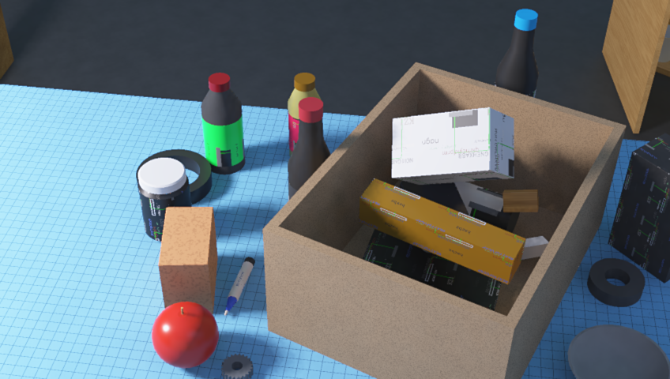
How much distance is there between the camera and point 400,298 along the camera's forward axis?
1026mm

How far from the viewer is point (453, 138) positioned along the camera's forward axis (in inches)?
44.89

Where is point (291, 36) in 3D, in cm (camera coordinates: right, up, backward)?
(-13.1, 46.5, -291.1)

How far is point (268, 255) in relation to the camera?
1.098m

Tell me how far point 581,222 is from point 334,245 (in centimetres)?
31.7

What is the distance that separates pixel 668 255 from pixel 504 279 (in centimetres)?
24.9

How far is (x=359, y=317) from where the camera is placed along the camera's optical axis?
1.079 meters

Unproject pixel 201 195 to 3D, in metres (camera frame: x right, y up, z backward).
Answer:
(-0.191, -0.008, -1.367)

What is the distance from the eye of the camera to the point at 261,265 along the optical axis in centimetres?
127.2

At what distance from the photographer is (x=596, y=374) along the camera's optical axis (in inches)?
44.59

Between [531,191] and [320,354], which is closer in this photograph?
[320,354]

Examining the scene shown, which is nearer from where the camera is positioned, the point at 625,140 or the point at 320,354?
the point at 320,354

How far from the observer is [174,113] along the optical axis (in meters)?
1.535

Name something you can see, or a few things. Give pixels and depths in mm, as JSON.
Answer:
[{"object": "block", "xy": [521, 200], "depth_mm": 1253}]

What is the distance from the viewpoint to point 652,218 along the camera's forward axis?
122.6 centimetres

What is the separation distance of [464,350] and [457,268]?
0.237m

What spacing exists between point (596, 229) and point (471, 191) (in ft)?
0.604

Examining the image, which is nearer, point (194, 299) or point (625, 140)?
point (194, 299)
